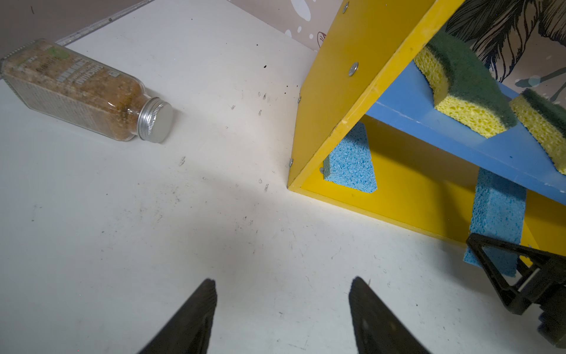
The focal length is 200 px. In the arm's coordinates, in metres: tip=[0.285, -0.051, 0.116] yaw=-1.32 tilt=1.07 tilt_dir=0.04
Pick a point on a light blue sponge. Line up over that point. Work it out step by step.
Light blue sponge: at (348, 166)
Where the gripper would land: (237, 299)
Offset right in the image ≈ 0.131 m
Offset up in the image ≈ 0.146 m
Image right, in the arm's axes = (cos(yaw), sin(yaw)) = (cos(-1.32), sin(-1.32)) = (0.248, -0.969)
Image up, in the arm's axes = (-sin(yaw), cos(yaw)) = (0.969, 0.248)
Move = offset right × image right + offset up × image up = 0.131 × (0.248, -0.969) + 0.146 × (0.969, 0.248) = (0.174, -0.091) m
New position = tip + move = (0.285, -0.051) + (0.174, -0.091) = (0.459, -0.142) m
Distance to move = √(0.174² + (-0.091)²) = 0.196 m
Lined up to begin with (within 0.02 m)? 0.196 ≥ 0.02, so no
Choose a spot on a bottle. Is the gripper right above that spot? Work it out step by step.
Bottle: at (67, 86)
Where the gripper would land: (237, 299)
Offset right in the image ≈ -0.165 m
Offset up in the image ≈ 0.140 m
Image right, in the arm's axes = (cos(yaw), sin(yaw)) = (cos(-1.32), sin(-1.32)) = (0.248, -0.969)
Image up, in the arm's axes = (-sin(yaw), cos(yaw)) = (0.969, 0.248)
Move = offset right × image right + offset up × image up = -0.165 × (0.248, -0.969) + 0.140 × (0.969, 0.248) = (0.095, 0.195) m
New position = tip + move = (0.285, -0.051) + (0.095, 0.195) = (0.380, 0.144) m
Distance to move = √(0.095² + 0.195²) = 0.217 m
Lined up (within 0.02 m)? 0.217 ≥ 0.02, so no
